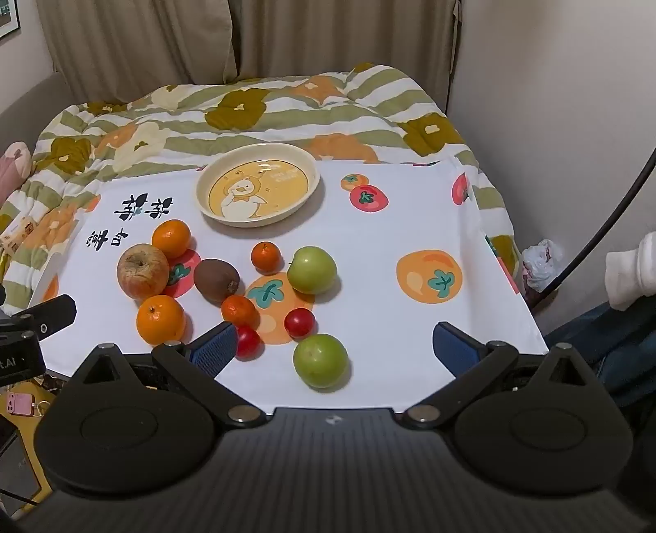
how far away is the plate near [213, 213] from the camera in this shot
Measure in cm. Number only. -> 40.8
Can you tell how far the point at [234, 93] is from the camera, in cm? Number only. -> 106.3
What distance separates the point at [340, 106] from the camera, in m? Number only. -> 0.939
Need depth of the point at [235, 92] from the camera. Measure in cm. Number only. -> 106.0
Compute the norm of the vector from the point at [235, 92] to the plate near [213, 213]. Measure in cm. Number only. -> 90.5
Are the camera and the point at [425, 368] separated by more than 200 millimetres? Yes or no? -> yes
